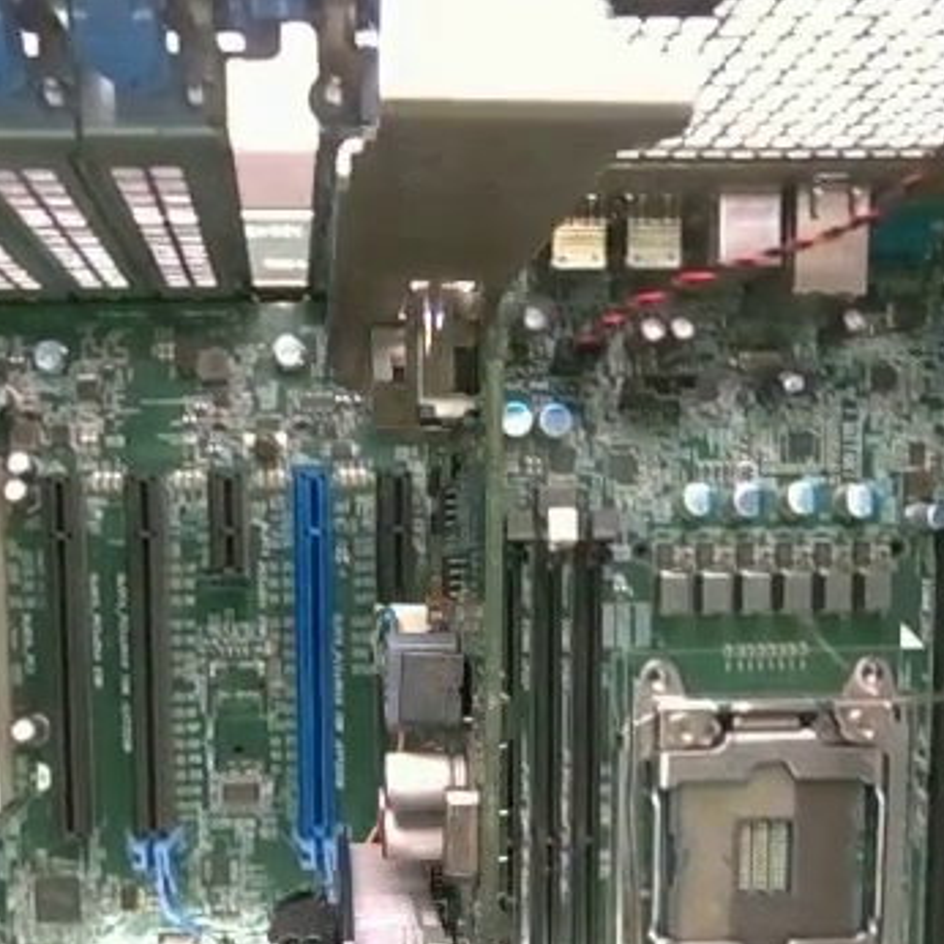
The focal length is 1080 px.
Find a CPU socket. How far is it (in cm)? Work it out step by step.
Position in the image: (765, 806)
Edge pixels: (623, 848), (907, 848)
Span in pixels = 907 - 623 = 284 px
Actual span: about 7.5 cm
Depth = focal length * actual span / span in pixels = 1080 * 7.5 / 284 = 28.5 cm
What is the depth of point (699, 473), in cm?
26.9
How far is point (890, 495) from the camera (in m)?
0.27
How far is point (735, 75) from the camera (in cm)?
18.4
